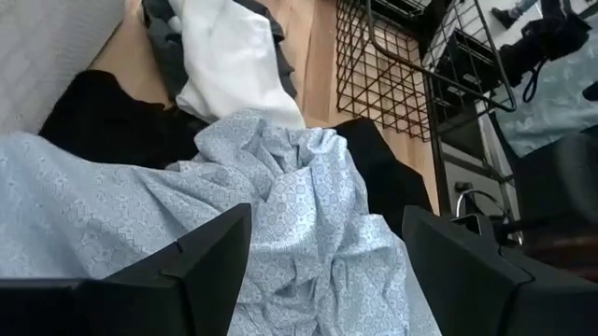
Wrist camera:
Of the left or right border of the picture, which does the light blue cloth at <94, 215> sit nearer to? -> left
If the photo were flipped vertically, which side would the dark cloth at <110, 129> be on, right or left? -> left
